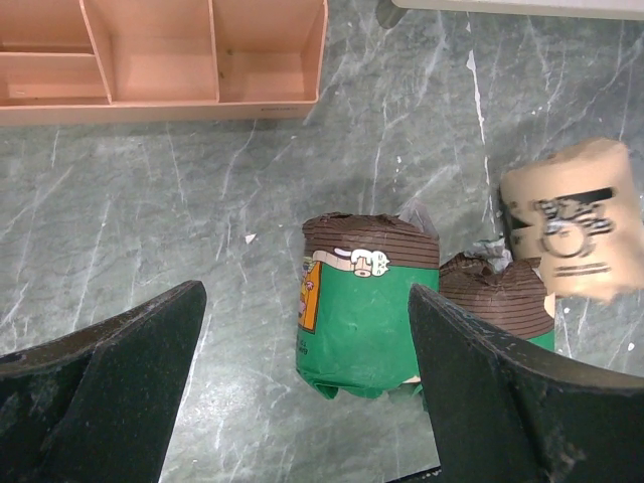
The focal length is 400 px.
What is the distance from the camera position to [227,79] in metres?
0.354

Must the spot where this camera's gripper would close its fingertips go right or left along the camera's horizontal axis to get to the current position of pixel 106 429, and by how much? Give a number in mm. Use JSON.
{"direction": "left", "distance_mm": 46}

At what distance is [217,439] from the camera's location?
0.359m

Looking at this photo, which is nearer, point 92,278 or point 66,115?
point 66,115

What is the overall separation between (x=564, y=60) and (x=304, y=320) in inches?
16.47

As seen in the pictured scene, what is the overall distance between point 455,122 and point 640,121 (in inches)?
9.99

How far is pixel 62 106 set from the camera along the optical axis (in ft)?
0.947

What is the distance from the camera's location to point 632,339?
1.550 ft

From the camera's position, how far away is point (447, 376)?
4.36 inches

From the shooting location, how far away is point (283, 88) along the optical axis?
1.198ft

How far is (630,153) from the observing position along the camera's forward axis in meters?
0.469

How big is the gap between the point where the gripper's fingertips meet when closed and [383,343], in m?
0.156

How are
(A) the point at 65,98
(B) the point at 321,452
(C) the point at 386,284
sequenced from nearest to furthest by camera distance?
(C) the point at 386,284, (A) the point at 65,98, (B) the point at 321,452

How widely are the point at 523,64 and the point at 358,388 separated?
1.278 feet

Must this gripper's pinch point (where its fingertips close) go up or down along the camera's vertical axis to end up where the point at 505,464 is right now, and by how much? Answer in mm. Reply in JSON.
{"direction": "down", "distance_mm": 25}

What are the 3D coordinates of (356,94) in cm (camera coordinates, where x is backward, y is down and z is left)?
(-38.6, -14.7, -3.5)

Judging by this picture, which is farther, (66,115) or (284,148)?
(284,148)

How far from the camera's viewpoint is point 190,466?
1.160 feet

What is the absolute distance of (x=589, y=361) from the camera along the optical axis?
0.457 meters

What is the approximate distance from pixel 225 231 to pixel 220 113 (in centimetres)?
10.3

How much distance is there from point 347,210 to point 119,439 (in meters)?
0.316

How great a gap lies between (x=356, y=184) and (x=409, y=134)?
0.077 m

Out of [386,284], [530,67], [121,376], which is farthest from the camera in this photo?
[530,67]

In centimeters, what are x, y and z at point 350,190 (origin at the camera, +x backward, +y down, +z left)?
(-38.6, -5.2, -2.9)

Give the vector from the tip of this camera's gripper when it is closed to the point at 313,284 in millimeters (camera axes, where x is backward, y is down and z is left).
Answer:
(-158, 12, 7)

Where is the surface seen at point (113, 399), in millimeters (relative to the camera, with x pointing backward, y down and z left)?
(-84, 34, 45)

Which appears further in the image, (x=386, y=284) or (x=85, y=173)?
(x=85, y=173)
